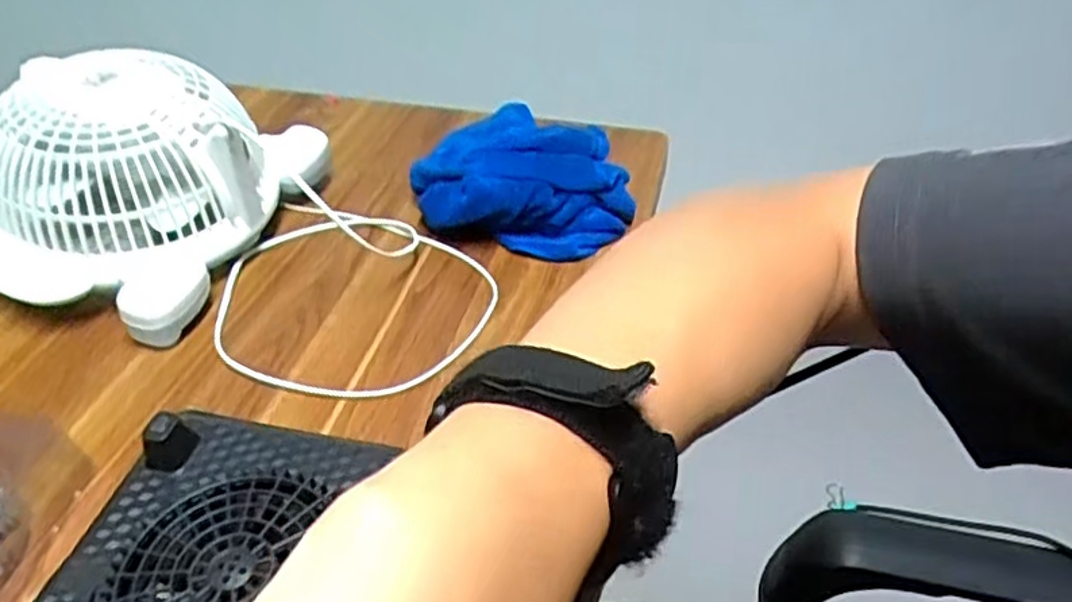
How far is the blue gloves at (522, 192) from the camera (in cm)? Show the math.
Endpoints: (414, 162), (634, 217)
Actual size ≈ 20.3 cm
Apparent size = √((634 − 414)² + (217 − 162)²) = 227 px
Focal length ≈ 790 px
Depth = focal length × actual size / apparent size = 790 × 20.3 / 227 = 70.6 cm
